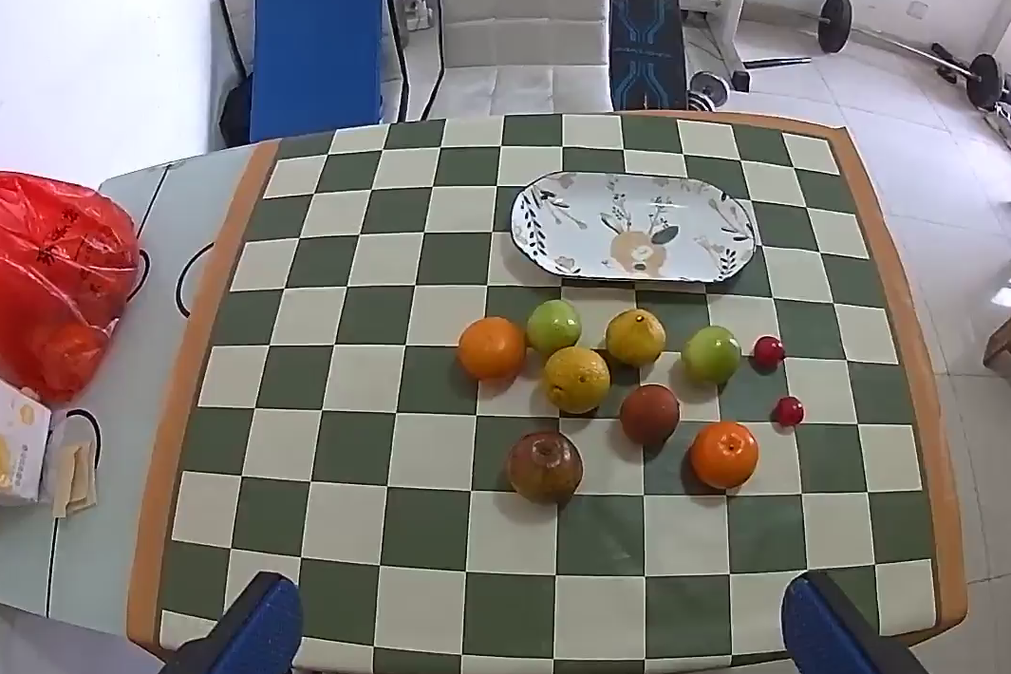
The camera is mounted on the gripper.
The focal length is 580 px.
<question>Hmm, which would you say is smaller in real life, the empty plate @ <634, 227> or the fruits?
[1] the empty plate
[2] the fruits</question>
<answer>2</answer>
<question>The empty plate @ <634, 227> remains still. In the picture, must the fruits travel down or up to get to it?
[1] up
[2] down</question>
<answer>1</answer>
